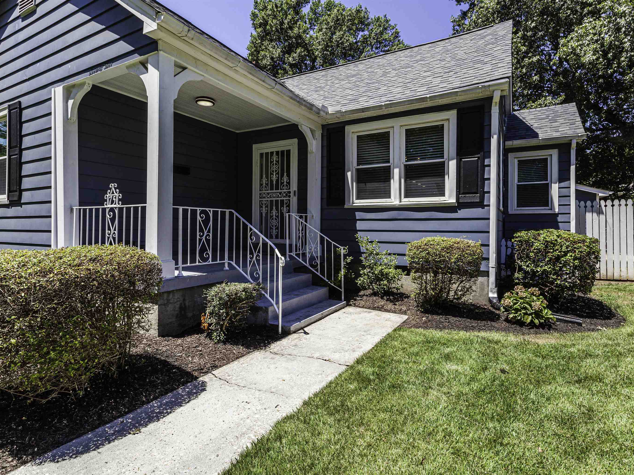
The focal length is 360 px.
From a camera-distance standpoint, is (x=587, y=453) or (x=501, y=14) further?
(x=501, y=14)

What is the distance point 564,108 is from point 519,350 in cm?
831

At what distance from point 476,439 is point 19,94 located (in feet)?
24.2

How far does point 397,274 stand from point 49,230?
17.0 feet

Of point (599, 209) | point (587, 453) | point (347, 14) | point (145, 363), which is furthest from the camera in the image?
point (347, 14)

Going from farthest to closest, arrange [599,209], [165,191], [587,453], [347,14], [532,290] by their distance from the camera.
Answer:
1. [347,14]
2. [599,209]
3. [532,290]
4. [165,191]
5. [587,453]

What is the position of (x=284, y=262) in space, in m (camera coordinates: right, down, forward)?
(-0.41, 0.31, 4.38)

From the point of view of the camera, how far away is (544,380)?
3.01 metres

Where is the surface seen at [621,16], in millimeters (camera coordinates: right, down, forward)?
(9875, -7190, 11875)

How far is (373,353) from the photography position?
3608 mm

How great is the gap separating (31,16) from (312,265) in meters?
5.93

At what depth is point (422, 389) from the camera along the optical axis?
2825 millimetres

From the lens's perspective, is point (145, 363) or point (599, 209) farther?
point (599, 209)

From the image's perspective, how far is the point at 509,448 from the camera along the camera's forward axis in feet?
6.92

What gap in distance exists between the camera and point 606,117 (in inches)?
594

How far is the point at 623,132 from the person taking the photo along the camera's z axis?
1488cm

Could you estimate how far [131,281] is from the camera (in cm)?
271

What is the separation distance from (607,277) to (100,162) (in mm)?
10329

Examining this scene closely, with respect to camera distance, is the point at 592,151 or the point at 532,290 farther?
the point at 592,151

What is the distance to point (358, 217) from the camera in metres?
6.58

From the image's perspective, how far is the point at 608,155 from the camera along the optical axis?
53.3ft

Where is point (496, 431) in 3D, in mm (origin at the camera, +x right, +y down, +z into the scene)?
(1124, 1218, 2269)

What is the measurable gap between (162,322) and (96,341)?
141 centimetres
